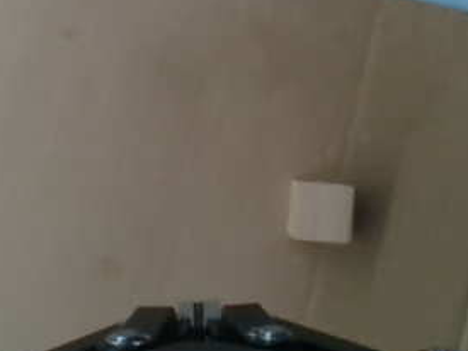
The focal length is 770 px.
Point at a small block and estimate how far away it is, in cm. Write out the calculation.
Location: (322, 201)
Endpoints: (290, 210), (351, 214)
Span in pixels = √((351 − 290)² + (214 − 210)²) = 61 px
Real span ≈ 3.2 cm
Depth = focal length × real span / span in pixels = 770 × 3.2 / 61 = 40.4 cm
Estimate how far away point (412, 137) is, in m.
0.43
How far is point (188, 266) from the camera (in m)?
0.42
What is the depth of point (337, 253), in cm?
42.5
